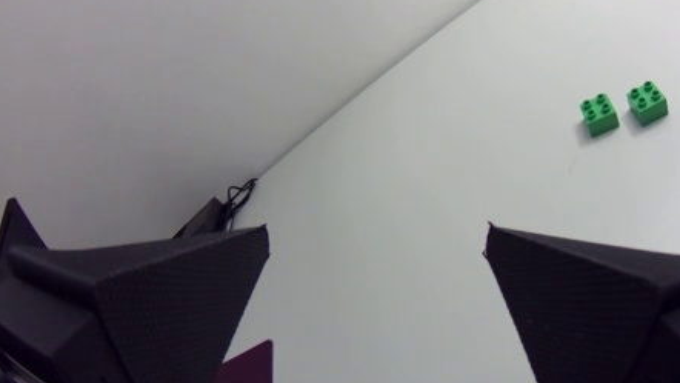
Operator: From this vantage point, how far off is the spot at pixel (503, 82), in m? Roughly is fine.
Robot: ~0.41 m
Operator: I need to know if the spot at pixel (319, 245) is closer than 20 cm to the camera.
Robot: nope
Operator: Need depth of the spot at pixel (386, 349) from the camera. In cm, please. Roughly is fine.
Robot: ~29 cm
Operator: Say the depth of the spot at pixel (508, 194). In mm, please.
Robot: ~303 mm
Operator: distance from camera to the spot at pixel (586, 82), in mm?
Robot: ~299 mm
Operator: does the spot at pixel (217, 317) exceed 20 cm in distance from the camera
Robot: nope
